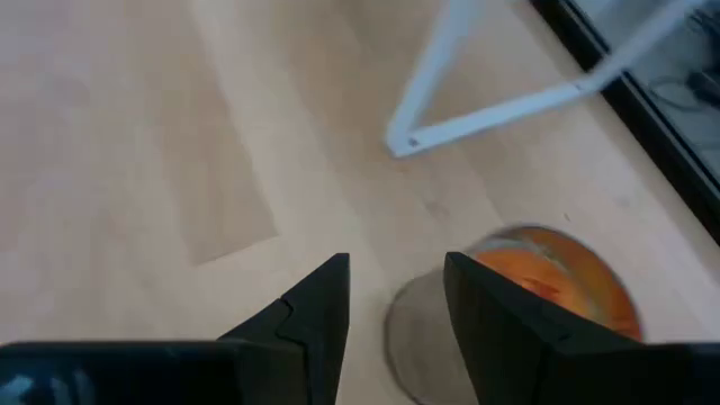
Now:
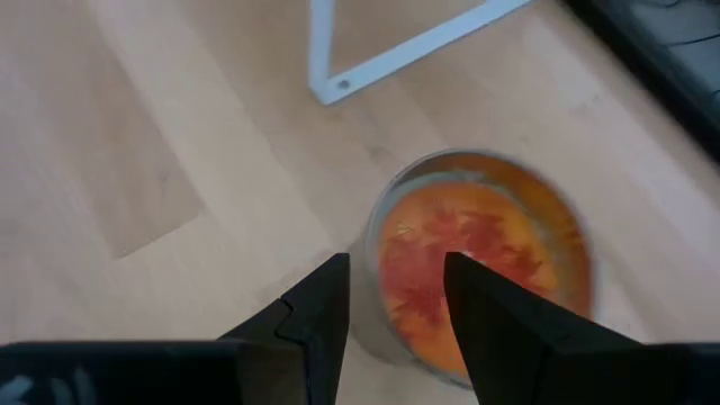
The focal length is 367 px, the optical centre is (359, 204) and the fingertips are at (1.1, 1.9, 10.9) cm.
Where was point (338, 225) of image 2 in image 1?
[393, 268]
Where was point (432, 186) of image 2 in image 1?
[501, 251]
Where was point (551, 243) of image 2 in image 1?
[602, 320]
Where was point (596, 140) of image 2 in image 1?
[633, 230]
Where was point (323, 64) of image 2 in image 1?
[409, 118]
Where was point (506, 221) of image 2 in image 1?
[563, 293]
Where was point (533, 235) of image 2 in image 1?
[587, 310]
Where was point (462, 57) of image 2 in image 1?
[518, 135]
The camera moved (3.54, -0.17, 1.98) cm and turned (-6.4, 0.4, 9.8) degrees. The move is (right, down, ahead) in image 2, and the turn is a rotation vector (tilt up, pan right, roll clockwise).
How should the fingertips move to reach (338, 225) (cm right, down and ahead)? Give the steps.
Same point in image 1: (393, 268)
Lens distortion: small
Without the rotation = (393, 268) rotated by (6.4, -0.4, -9.8) degrees = (397, 220)
Parallax in x = 397 − 338 = 59 px
Pixels from centre = 397 − 359 = 38 px
Depth = (focal length × move right − pixels from centre × move ahead) / parallax = (367 × 3.54 − 38 × 1.98) / 59 = (1299.18 − 75.24) / 59 = 1223.94 / 59 = 20.7 cm
Right of the camera = (x − centre x) × depth / focal length = (338 − 359) × 20.7 / 367 = -1.2 cm
Down from the camera = (y − centre y) × depth / focal length = (225 − 204) × 20.7 / 367 = 1.2 cm
Offset = (right, down, depth) − fingertips = (-1.2, 1.2, 20.7) − (1.1, 1.9, 10.9) = (-2.3, -0.7, 9.8) cm
Between the fingers? no
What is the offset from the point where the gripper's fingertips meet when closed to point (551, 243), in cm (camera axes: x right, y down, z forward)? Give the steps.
Same point in image 1: (602, 320)
Lens distortion: small
Without the rotation = (602, 320) rotated by (6.4, -0.4, -9.8) degrees = (605, 235)
Parallax in x = 605 − 551 = 54 px
Pixels from centre = 605 − 359 = 246 px
Depth = (focal length × move right − pixels from centre × move ahead) / parallax = (367 × 3.54 − 246 × 1.98) / 54 = (1299.18 − 487.08) / 54 = 812.1 / 54 = 15.0 cm
Right of the camera = (x − centre x) × depth / focal length = (551 − 359) × 15.0 / 367 = 7.8 cm
Down from the camera = (y − centre y) × depth / focal length = (243 − 204) × 15.0 / 367 = 1.6 cm
Offset = (right, down, depth) − fingertips = (7.8, 1.6, 15.0) − (1.1, 1.9, 10.9) = (6.7, -0.3, 4.1) cm
Between the fingers? no
